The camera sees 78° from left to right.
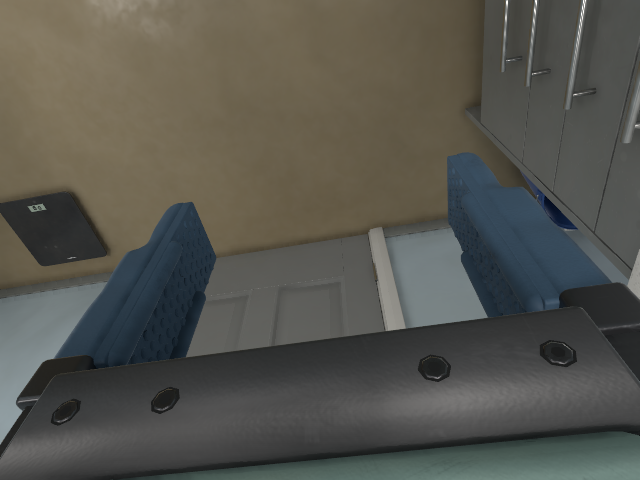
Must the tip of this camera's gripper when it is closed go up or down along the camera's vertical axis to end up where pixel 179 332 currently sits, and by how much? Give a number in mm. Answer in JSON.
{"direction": "down", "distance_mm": 41}

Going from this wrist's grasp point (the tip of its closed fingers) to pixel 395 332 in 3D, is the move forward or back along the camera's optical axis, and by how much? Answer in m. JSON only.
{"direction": "back", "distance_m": 0.087}

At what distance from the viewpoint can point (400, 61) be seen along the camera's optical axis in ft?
3.930

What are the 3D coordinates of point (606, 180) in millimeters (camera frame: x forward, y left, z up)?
(620, -451, 94)

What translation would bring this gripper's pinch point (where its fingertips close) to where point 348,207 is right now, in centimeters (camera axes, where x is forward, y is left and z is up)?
(133.5, -10.7, 11.1)

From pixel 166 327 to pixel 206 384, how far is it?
0.193 feet

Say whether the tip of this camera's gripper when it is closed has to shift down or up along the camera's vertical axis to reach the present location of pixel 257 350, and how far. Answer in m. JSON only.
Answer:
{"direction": "down", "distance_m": 0.031}

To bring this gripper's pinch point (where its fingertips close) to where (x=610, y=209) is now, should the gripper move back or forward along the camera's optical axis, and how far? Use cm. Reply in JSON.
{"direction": "forward", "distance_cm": 46.6}

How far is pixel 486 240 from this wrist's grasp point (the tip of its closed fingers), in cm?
6.8

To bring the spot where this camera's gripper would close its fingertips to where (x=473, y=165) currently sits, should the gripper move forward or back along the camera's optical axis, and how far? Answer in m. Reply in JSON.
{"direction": "back", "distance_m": 0.024}

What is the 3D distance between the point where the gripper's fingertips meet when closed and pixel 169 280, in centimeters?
6.2

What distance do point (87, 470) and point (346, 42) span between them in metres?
1.277

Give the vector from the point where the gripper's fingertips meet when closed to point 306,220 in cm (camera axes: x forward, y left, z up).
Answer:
(136.8, 5.3, 6.4)

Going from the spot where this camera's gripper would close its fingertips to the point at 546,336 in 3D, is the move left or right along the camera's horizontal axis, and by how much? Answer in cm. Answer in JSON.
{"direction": "right", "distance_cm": 3.4}

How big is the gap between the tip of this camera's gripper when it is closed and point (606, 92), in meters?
0.641

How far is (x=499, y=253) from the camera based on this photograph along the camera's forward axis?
0.310 feet

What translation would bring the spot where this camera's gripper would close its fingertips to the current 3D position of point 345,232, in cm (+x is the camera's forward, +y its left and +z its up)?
(140.0, -10.0, 1.8)

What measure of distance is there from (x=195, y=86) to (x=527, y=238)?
4.329ft

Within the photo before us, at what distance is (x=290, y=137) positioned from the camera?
4.375 ft

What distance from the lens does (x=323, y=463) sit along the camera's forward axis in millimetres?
52
